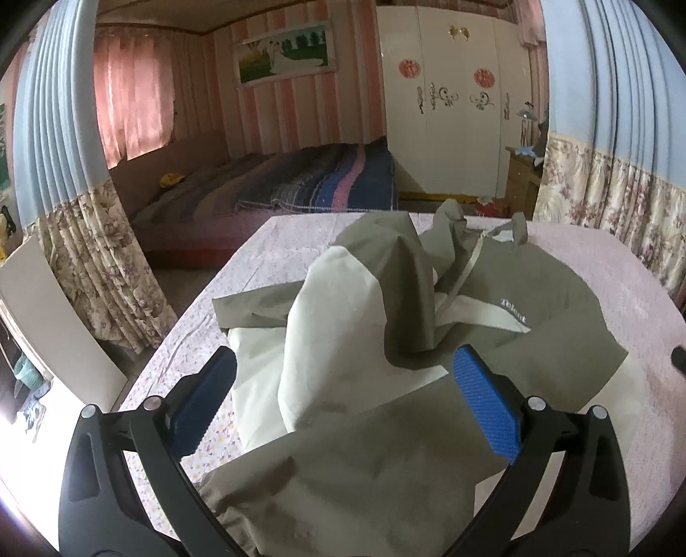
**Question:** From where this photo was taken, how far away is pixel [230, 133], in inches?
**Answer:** About 119.6 inches.

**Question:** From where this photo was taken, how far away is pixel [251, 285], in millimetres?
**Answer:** About 428 millimetres.

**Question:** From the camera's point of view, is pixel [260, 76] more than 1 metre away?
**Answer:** Yes.

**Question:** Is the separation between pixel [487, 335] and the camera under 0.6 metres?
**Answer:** Yes.

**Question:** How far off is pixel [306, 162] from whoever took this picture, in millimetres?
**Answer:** About 2177 millimetres.

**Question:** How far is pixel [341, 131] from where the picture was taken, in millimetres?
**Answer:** About 2912 millimetres.

